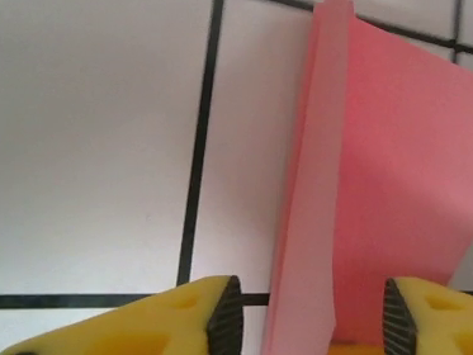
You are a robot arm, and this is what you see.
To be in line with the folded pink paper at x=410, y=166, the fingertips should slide 0.038 meters right.
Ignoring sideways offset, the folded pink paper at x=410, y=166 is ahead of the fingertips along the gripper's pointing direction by 0.094 meters.
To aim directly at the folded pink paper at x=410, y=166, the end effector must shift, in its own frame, down.
